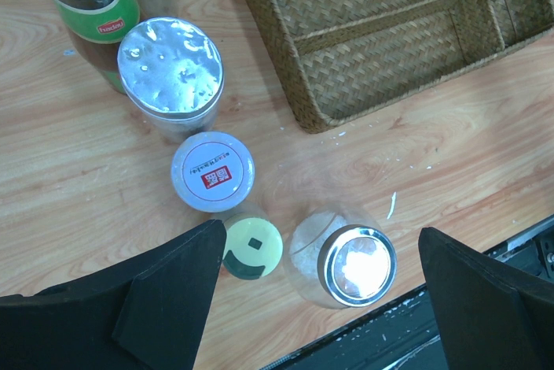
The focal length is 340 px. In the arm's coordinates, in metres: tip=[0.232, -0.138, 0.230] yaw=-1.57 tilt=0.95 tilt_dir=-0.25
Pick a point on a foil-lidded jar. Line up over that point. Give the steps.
Foil-lidded jar: at (170, 66)
Spot straight below the gripper: (255, 208)
Error right in the image ≈ -0.069 m
Error up in the image ≈ 0.085 m
Image right, in the arm's axes = (cos(yaw), sin(yaw)) = (cos(-1.57), sin(-1.57)) = (0.001, -1.000)
Image up, in the arm's axes = (-sin(yaw), cos(yaw)) = (1.000, 0.001)
Move = error right * image right + error up * image up = -0.069 * (0.001, -1.000) + 0.085 * (1.000, 0.001) = (0.085, 0.069) m
New position = tip + move = (0.232, -0.138) + (0.085, 0.069) = (0.317, -0.069) m
Length of the move = sqrt(0.085^2 + 0.069^2) = 0.109 m
Lined up before the move (within 0.02 m)? 0.109 >= 0.02, so no
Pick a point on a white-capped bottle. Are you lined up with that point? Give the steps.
White-capped bottle: at (212, 171)
Spot straight below the gripper: (255, 208)
Error right in the image ≈ -0.043 m
Error up in the image ≈ 0.030 m
Image right, in the arm's axes = (cos(yaw), sin(yaw)) = (cos(-1.57), sin(-1.57)) = (0.001, -1.000)
Image up, in the arm's axes = (-sin(yaw), cos(yaw)) = (1.000, 0.001)
Move = error right * image right + error up * image up = -0.043 * (0.001, -1.000) + 0.030 * (1.000, 0.001) = (0.030, 0.043) m
New position = tip + move = (0.232, -0.138) + (0.030, 0.043) = (0.262, -0.095) m
Length of the move = sqrt(0.030^2 + 0.043^2) = 0.052 m
Lined up (within 0.02 m)? 0.052 >= 0.02, so no
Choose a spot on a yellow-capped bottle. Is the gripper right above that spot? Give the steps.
Yellow-capped bottle: at (252, 246)
Spot straight below the gripper: (255, 208)
Error right in the image ≈ -0.012 m
Error up in the image ≈ -0.025 m
Image right, in the arm's axes = (cos(yaw), sin(yaw)) = (cos(-1.57), sin(-1.57)) = (0.001, -1.000)
Image up, in the arm's axes = (-sin(yaw), cos(yaw)) = (1.000, 0.001)
Move = error right * image right + error up * image up = -0.012 * (0.001, -1.000) + (-0.025) * (1.000, 0.001) = (-0.025, 0.012) m
New position = tip + move = (0.232, -0.138) + (-0.025, 0.012) = (0.207, -0.126) m
Length of the move = sqrt((-0.025)^2 + 0.012^2) = 0.028 m
Lined up (within 0.02 m)? 0.028 >= 0.02, so no
